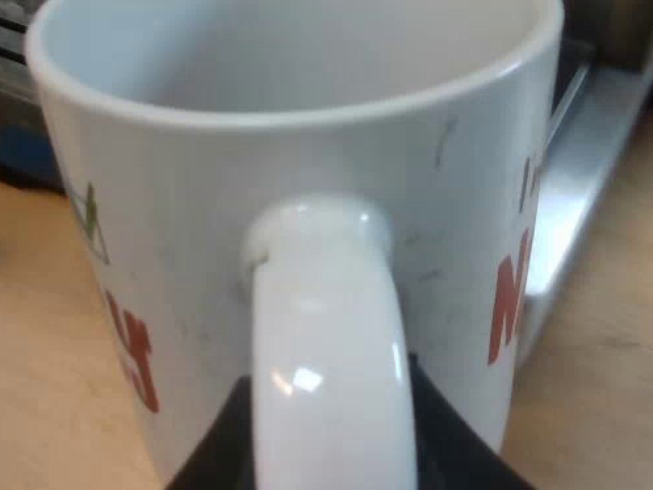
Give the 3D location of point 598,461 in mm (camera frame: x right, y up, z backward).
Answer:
(94, -75, -283)

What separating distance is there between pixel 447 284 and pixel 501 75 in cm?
3.5

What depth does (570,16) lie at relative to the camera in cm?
31.5

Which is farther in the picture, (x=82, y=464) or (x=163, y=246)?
(x=82, y=464)

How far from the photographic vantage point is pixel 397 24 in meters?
0.159

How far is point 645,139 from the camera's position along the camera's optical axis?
0.367 metres

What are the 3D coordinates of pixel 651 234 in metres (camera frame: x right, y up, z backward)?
(0.134, 0.004, -0.337)

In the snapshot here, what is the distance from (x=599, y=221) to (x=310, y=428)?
28.9cm

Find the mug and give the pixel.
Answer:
[301,112]

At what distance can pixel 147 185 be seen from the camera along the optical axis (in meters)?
0.106

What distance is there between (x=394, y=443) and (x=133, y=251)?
54mm

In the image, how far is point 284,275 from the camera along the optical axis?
9.1 centimetres

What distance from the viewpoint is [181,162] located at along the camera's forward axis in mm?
101

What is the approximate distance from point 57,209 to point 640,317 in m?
0.255

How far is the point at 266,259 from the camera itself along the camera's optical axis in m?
0.098

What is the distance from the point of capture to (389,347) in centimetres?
8.5

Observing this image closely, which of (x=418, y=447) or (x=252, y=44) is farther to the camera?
(x=252, y=44)
